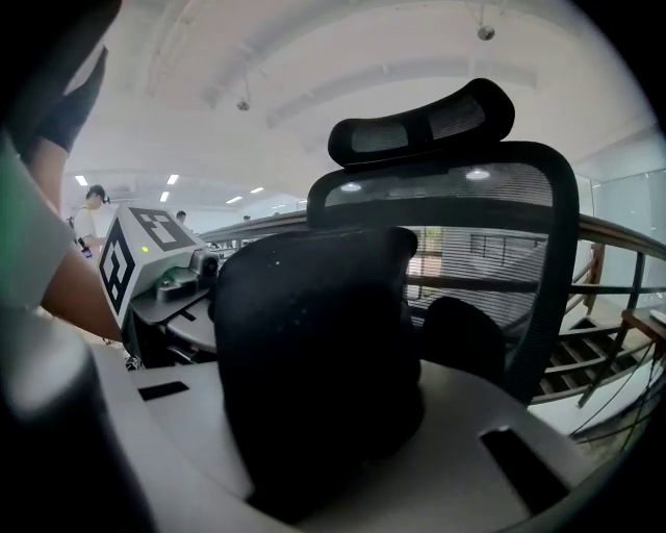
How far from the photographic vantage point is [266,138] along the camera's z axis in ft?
9.659

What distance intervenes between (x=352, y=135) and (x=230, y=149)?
404.5 cm

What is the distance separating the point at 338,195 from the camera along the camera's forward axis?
1.142 feet

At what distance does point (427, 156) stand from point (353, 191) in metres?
0.166

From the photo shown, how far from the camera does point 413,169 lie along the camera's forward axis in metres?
0.253

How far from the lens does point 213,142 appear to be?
2.258 meters

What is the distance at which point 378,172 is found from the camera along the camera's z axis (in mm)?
293

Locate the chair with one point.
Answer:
[489, 197]

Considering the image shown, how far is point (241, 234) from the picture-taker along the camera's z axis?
2.520 ft

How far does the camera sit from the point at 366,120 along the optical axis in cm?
28.9

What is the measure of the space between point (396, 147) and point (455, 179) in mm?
129

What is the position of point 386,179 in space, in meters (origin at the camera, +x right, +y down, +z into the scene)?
(0.107, -0.175, 0.288)

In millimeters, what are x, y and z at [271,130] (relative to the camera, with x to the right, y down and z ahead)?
(-1432, -3076, 2792)

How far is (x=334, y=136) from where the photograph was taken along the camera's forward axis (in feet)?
0.956

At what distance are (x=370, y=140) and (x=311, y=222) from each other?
23.6 cm
